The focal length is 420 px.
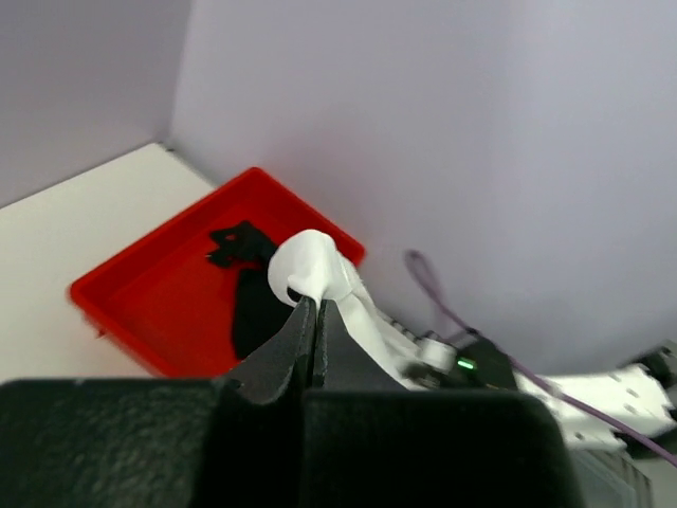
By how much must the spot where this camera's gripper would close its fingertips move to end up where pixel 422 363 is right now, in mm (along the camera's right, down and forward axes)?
(71, 64, 167)

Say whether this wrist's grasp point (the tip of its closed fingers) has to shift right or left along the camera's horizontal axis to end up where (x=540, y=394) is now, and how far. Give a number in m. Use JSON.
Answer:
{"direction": "right", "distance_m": 0.226}

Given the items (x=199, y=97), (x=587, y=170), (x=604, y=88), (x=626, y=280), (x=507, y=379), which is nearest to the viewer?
(x=507, y=379)

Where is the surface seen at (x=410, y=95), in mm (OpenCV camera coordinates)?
(116, -252, 646)

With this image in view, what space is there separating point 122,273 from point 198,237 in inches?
6.87

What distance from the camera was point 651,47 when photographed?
497 mm

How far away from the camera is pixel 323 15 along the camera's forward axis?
63.7 cm

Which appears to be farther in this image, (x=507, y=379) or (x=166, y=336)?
(x=166, y=336)

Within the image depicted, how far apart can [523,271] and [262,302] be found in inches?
17.93

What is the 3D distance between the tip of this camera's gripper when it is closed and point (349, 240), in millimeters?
683

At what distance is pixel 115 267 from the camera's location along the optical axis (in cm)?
59.3

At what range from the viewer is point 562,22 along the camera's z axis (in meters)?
0.519

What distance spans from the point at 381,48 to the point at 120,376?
2.006 ft

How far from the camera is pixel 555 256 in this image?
0.684m

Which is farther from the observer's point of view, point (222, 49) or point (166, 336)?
point (222, 49)

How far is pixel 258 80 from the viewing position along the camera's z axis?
74.5 centimetres

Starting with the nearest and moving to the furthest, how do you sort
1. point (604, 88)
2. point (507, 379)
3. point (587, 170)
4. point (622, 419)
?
point (507, 379) < point (622, 419) < point (604, 88) < point (587, 170)

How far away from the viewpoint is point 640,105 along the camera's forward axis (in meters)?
0.530

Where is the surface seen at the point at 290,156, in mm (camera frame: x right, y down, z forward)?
(-90, -195, 802)

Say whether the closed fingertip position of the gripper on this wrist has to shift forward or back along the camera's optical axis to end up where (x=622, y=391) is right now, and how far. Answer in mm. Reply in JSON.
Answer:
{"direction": "forward", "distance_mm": 306}

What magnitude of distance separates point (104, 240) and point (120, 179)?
0.491 ft

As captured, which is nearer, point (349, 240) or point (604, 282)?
point (604, 282)

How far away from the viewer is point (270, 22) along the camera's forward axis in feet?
2.222

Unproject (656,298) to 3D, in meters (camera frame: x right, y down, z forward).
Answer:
(0.508, 0.067, 0.651)

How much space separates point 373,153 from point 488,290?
0.331 m

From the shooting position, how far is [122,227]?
71.5 cm

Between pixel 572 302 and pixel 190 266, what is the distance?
67.0 centimetres
